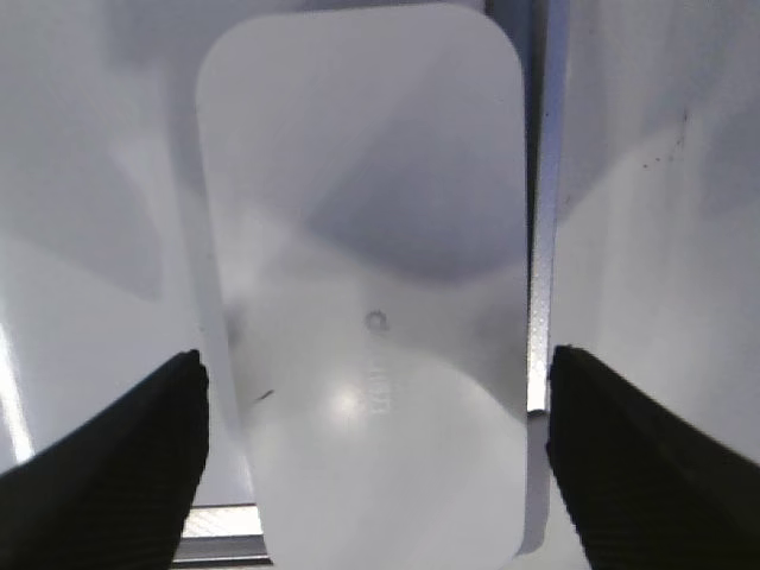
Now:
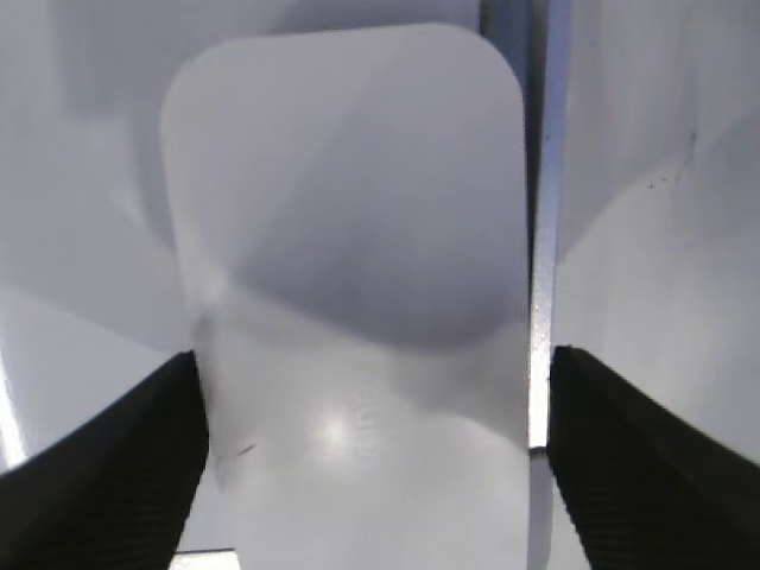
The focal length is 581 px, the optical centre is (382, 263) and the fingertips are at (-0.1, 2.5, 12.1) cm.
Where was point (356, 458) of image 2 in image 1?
[367, 413]
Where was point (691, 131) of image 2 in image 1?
[683, 113]
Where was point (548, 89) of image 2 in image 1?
[547, 69]
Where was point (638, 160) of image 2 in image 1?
[633, 139]
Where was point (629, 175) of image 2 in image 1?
[625, 152]
